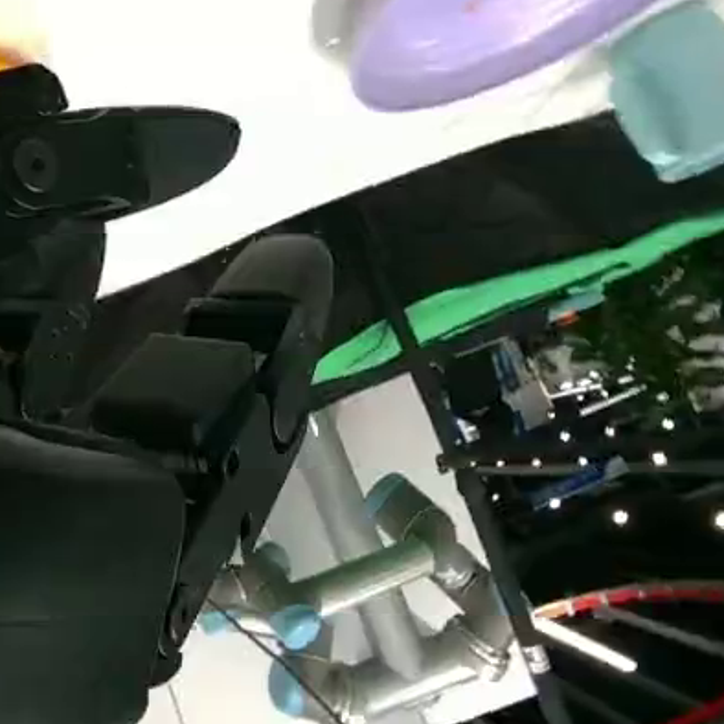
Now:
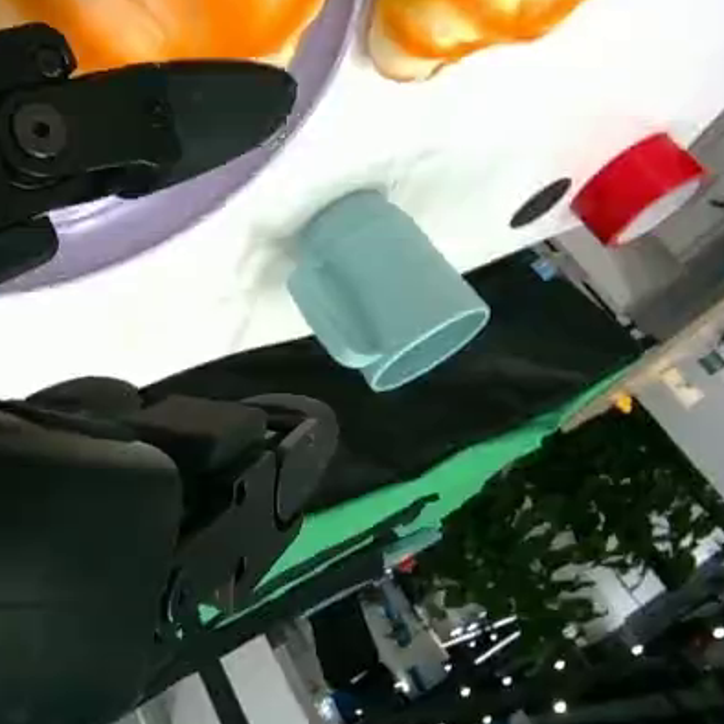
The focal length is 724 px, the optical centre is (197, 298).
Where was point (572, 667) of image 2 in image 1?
[682, 427]
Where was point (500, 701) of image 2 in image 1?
[600, 447]
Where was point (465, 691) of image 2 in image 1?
[565, 436]
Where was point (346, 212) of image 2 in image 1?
[672, 24]
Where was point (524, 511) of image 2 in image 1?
[673, 281]
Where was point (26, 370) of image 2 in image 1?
[368, 148]
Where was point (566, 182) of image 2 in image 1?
out of view
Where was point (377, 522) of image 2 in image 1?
[563, 281]
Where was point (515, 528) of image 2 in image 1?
[661, 296]
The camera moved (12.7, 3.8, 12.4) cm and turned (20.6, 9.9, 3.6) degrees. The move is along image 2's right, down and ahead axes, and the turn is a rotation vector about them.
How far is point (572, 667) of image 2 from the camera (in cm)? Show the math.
Match in image 1: (682, 427)
Lens distortion: too large to triangulate
Depth ≈ 433.4 cm
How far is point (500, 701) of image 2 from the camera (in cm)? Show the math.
Match in image 1: (600, 447)
Lens distortion: small
With the camera's turn undone = (600, 447) rotated by (-20.6, -9.9, -3.6) degrees = (509, 702)
Parallax in x = 509 - 500 = 9 px, too small to triangulate
Depth ≈ 444.6 cm
